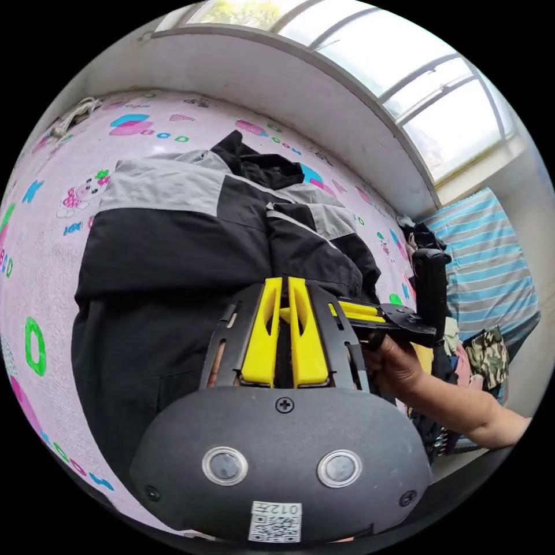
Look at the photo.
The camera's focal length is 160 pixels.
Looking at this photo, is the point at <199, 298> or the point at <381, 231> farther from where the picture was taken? The point at <381, 231>.
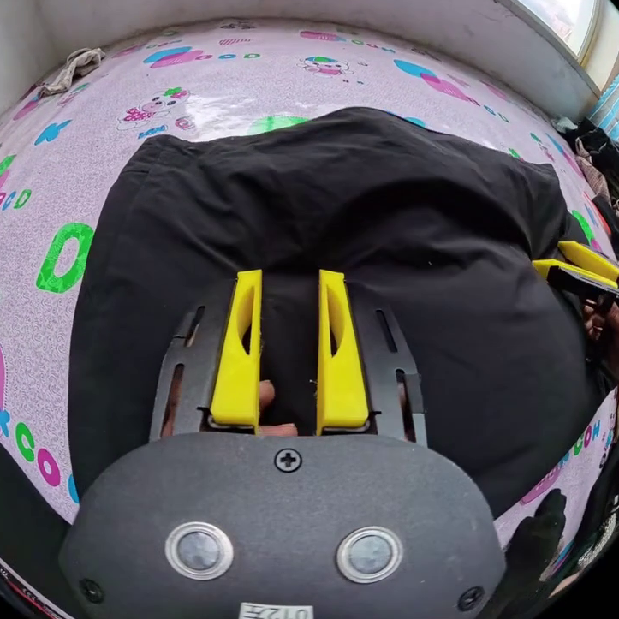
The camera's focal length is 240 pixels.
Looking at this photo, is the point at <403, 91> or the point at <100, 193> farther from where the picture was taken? The point at <403, 91>.
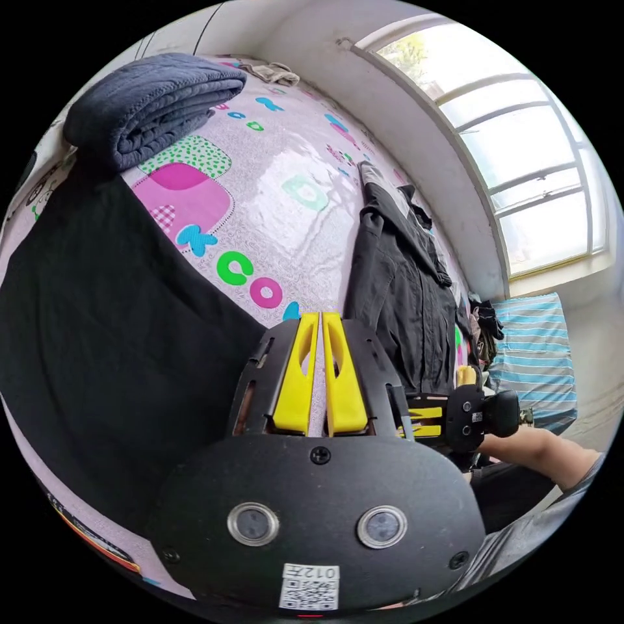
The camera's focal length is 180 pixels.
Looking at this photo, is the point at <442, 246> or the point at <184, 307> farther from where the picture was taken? The point at <442, 246>.
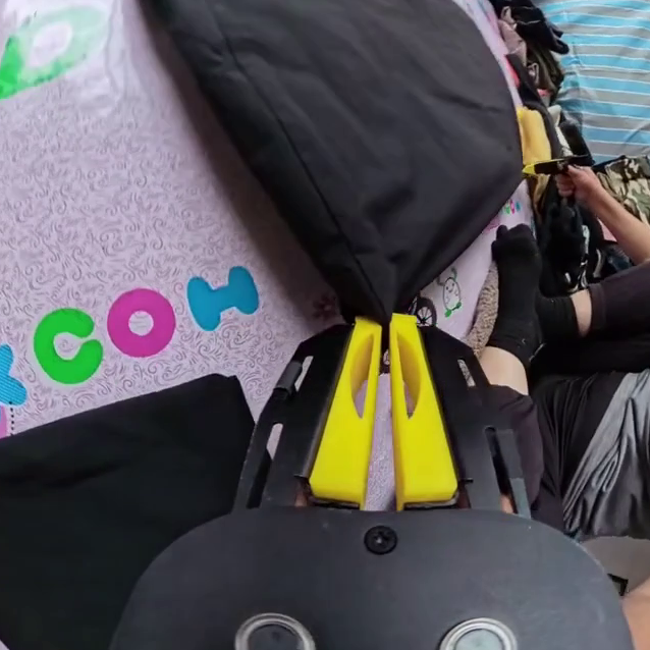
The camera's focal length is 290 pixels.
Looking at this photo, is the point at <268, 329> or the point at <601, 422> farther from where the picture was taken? The point at <601, 422>.
